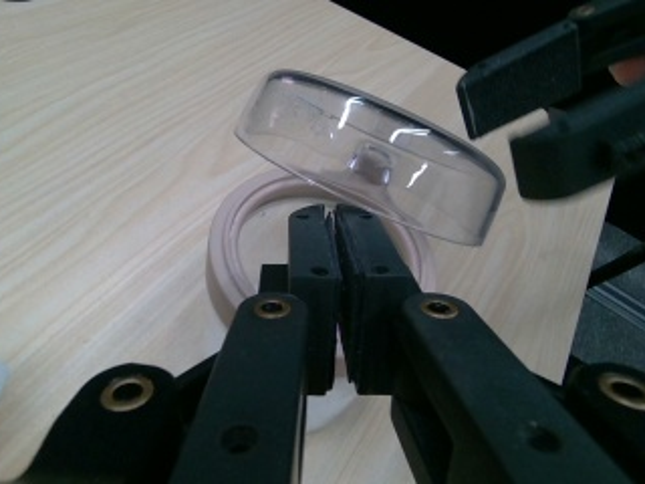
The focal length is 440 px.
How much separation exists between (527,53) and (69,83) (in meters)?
0.304

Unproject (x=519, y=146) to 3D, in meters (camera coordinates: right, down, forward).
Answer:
(0.052, -0.025, 0.117)

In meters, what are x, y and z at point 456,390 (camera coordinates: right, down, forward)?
(0.017, 0.019, 0.057)

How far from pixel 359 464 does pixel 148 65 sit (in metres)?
0.322

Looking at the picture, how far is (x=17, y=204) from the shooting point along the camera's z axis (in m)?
0.234

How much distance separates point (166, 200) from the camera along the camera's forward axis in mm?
262

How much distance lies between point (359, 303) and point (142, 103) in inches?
11.38

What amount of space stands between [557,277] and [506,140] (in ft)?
0.494

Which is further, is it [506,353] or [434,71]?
[434,71]

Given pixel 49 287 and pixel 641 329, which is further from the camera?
pixel 641 329

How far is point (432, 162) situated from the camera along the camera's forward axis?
0.114m

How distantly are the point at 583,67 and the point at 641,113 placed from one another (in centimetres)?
5.0

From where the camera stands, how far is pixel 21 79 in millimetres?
296

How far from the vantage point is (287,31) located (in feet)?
1.397

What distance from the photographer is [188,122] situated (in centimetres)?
31.0

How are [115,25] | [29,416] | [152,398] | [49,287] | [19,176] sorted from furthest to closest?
[115,25], [19,176], [49,287], [29,416], [152,398]

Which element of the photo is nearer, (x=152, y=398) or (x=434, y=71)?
(x=152, y=398)

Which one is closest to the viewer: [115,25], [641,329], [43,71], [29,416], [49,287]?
[29,416]

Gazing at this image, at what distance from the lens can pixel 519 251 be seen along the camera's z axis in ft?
1.017

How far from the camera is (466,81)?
0.476ft

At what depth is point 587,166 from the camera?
11.3 cm

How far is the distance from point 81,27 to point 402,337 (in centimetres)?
40.3

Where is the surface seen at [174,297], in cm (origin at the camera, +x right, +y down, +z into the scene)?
(-7.8, 2.9, 22.4)
